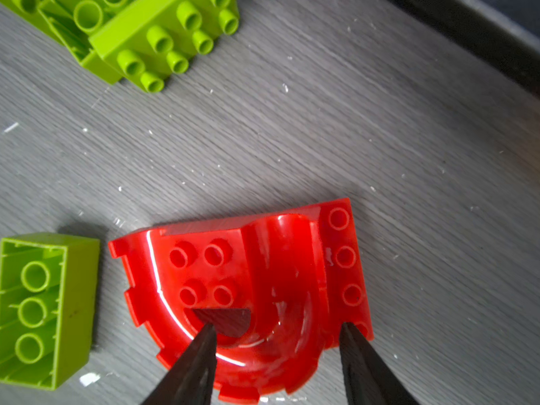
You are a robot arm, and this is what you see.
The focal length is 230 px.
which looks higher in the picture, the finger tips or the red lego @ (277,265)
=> the red lego @ (277,265)
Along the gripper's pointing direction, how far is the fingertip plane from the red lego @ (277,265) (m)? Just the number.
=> 0.012
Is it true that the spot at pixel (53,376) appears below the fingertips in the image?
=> yes
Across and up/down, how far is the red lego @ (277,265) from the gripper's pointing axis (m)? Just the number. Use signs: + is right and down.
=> (-0.004, -0.024)
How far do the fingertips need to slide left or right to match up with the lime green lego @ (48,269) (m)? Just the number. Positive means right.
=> -0.113
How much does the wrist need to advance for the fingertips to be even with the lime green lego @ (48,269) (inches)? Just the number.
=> 0.8
